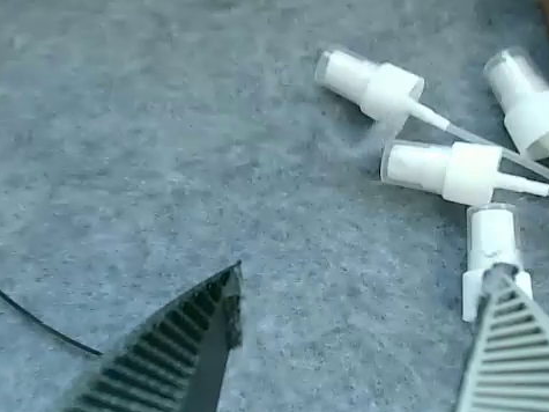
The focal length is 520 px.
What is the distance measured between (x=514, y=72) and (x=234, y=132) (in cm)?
11.6

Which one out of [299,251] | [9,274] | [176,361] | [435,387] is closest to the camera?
[176,361]

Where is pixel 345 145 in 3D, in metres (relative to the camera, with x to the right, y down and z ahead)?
(0.030, -0.026, 0.225)

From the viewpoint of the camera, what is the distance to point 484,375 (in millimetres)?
89

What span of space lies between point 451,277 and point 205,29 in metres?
0.16

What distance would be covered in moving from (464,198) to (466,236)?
1.9 cm

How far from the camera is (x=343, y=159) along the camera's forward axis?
223 millimetres

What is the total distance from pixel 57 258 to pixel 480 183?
0.18 meters

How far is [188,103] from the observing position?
0.24 meters

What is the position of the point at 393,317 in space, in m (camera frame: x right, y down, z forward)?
(0.045, 0.043, 0.202)

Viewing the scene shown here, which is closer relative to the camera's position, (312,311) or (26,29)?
(312,311)

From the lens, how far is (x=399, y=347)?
19.9 cm

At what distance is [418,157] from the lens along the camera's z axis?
0.20 metres

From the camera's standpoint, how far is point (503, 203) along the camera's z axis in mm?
193

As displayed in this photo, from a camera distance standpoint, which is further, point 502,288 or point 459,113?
point 459,113

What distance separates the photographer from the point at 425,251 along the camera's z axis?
20.6cm

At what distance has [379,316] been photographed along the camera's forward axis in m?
0.20

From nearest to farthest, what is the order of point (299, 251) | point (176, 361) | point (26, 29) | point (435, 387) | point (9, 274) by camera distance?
1. point (176, 361)
2. point (435, 387)
3. point (299, 251)
4. point (9, 274)
5. point (26, 29)

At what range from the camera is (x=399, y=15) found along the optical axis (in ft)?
0.78

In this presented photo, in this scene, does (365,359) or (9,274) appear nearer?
(365,359)

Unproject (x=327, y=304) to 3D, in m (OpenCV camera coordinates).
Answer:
(0.021, 0.039, 0.207)

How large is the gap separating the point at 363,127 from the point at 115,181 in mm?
116
